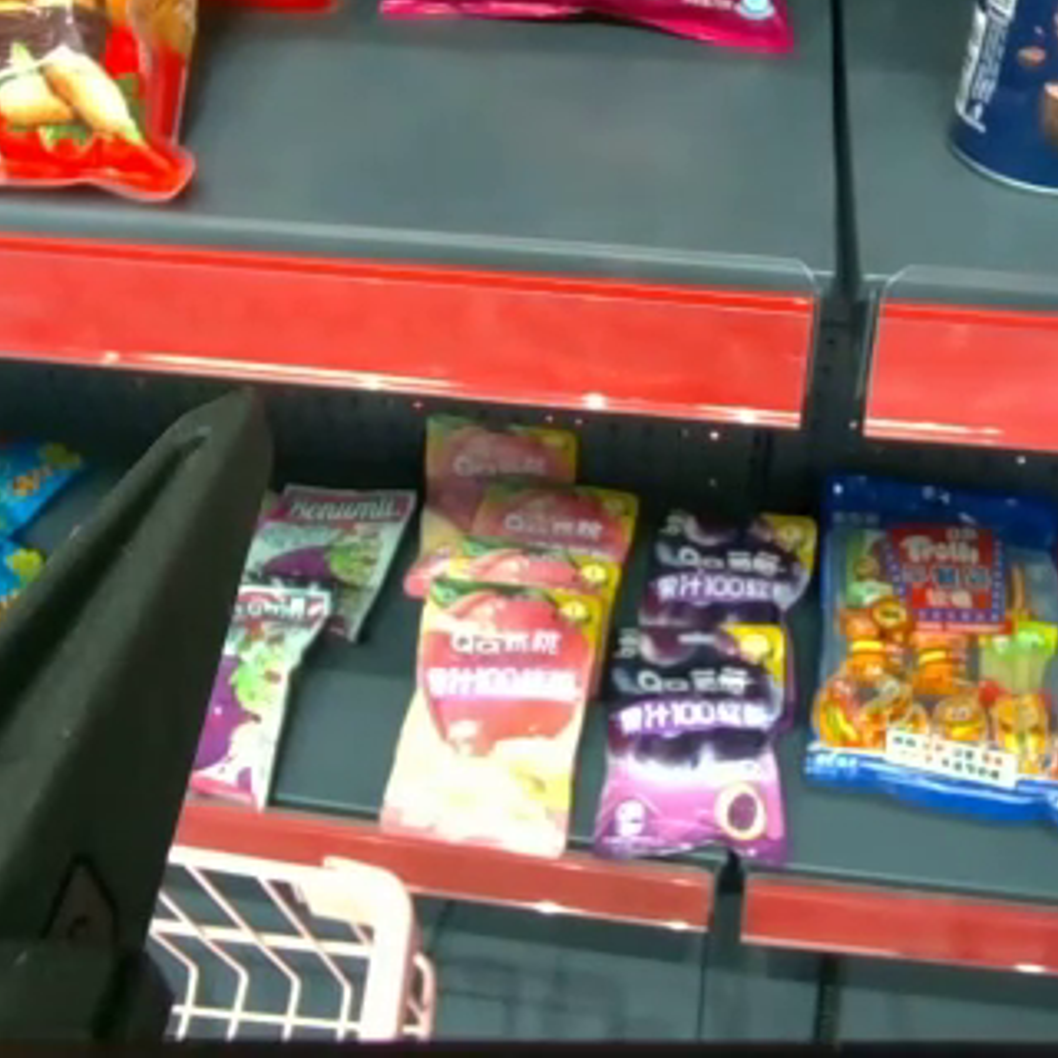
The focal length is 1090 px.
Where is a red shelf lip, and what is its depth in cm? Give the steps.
Pixel: (692, 352)
Opposite edges: (175, 371), (184, 249)
Span in the image = √((184 − 175)² + (371 − 249)²) = 122 px
Physical span ≈ 4.0 cm
Depth = focal length × physical span ÷ span in the image = 1090 × 4.0 ÷ 122 = 35.7 cm
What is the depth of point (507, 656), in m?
0.68
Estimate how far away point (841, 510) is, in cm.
74.9
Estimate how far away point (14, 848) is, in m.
0.07
